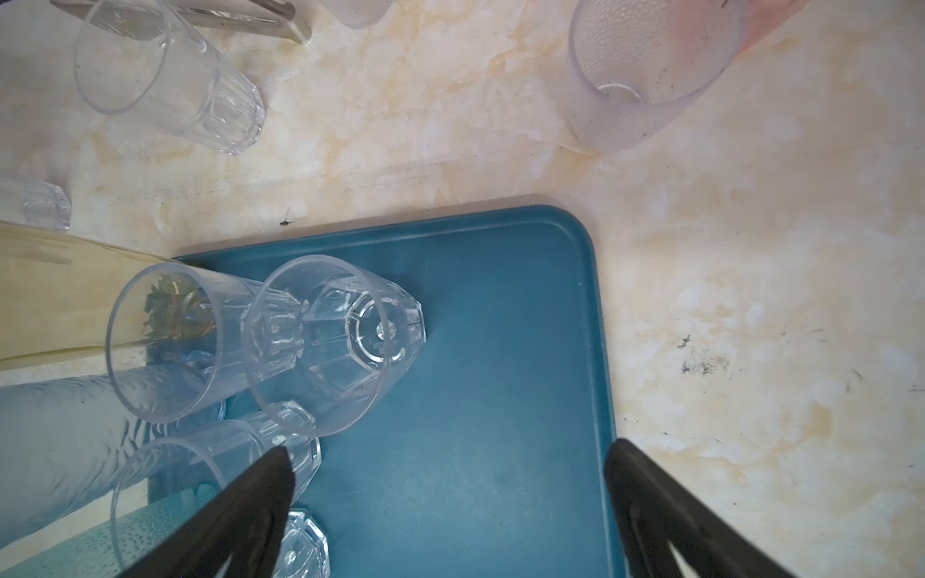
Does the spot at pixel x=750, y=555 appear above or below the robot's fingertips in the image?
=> below
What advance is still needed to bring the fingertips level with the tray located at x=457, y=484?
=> 3.4 inches
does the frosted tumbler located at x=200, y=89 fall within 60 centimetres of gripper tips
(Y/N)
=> Y
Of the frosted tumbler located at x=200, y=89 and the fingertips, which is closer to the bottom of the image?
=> the fingertips
